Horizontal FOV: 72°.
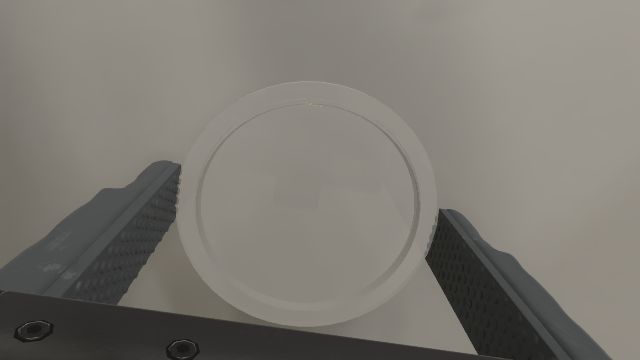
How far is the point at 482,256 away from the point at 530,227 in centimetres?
11.0

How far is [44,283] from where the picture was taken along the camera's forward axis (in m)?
0.088

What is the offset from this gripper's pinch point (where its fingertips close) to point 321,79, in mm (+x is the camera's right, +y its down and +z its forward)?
(5, -61, 24)

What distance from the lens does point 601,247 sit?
0.245 meters

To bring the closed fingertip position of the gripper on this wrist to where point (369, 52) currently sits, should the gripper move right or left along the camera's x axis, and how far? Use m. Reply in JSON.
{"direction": "right", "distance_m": 0.028}

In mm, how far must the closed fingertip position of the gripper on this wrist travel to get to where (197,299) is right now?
102

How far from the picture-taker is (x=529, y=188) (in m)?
0.232

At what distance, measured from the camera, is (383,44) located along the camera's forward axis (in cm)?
20.6

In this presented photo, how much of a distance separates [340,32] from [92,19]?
0.366ft

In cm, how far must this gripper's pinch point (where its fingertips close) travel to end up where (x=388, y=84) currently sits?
7.5

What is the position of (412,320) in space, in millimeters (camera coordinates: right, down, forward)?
(54, 81, 255)

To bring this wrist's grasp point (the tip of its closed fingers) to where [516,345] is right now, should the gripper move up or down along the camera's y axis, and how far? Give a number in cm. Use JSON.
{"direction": "down", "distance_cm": 3.0}

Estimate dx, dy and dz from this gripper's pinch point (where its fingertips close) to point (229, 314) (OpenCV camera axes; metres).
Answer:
(-0.046, 0.062, 0.063)

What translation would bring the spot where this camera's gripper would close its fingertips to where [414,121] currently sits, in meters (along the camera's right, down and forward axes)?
(0.052, -0.043, 0.033)

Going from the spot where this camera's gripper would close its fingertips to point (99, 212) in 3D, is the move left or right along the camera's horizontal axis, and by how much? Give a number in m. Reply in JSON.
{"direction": "left", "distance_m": 0.056}

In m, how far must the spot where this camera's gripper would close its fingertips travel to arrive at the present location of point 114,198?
0.078

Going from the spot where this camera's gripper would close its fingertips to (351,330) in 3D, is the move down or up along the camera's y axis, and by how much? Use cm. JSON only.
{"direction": "down", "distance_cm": 7.4}

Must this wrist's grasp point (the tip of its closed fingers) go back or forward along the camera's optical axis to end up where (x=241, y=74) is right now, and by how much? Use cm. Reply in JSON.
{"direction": "forward", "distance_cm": 2.2}

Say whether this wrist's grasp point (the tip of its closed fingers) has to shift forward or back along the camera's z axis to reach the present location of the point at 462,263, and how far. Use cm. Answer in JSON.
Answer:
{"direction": "back", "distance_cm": 2.9}

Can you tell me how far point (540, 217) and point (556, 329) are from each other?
14.2cm
